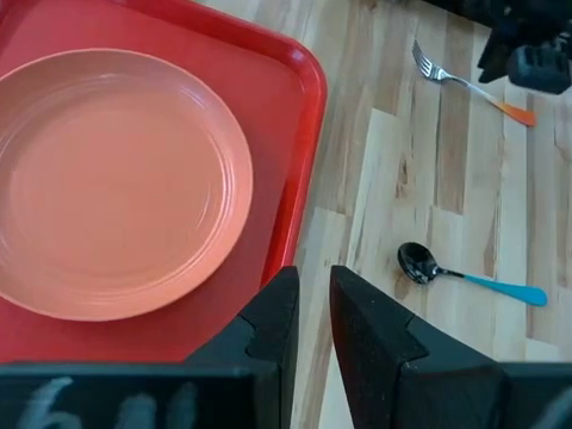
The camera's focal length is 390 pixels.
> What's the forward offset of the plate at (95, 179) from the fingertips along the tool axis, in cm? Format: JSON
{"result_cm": 25.3}
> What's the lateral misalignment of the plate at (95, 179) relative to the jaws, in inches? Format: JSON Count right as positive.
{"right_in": -7.3}
